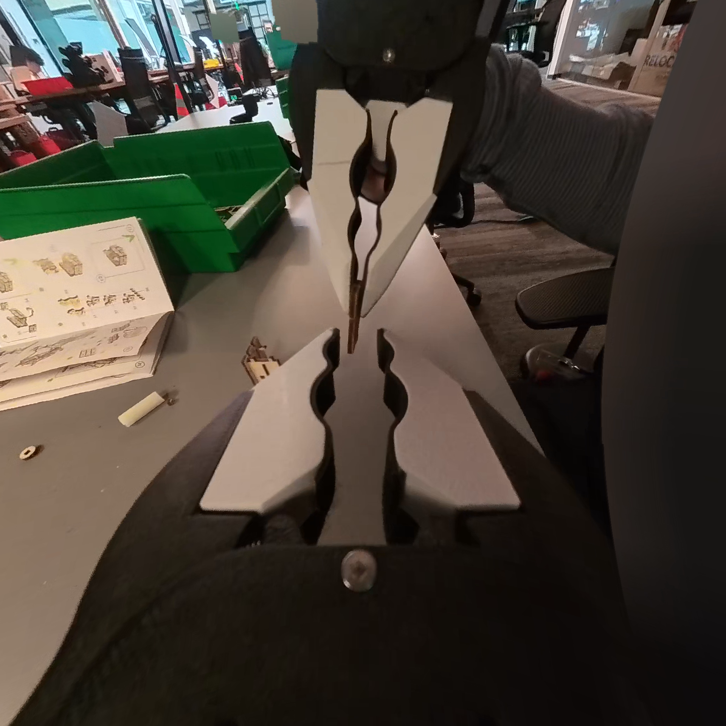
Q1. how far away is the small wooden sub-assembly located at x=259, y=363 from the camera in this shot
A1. I'd estimate 0.197 m.

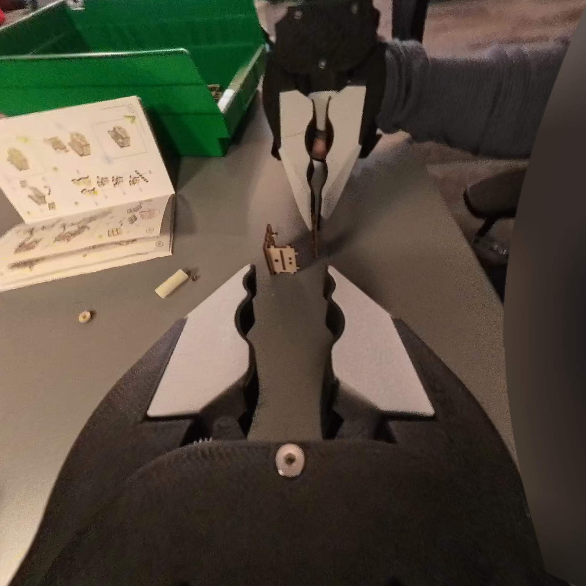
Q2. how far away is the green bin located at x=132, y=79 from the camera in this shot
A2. I'd estimate 0.236 m.

